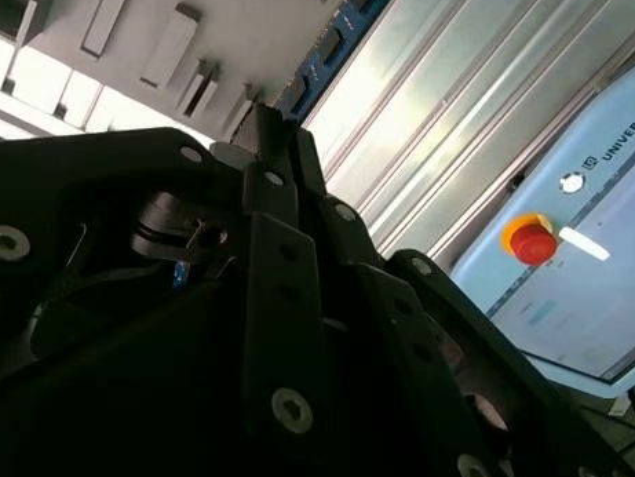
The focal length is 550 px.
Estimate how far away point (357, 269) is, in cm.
10.3
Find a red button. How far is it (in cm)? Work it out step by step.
Position in the image: (535, 244)
Edge pixels: (520, 228), (546, 261)
Apparent span = sqrt((546 - 520)**2 + (261 - 228)**2) = 42 px
True span ~ 2.9 cm
Depth = focal length * true span / apparent span = 550 * 2.9 / 42 = 38.0 cm
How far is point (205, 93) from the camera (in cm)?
35.8
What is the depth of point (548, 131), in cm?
39.6
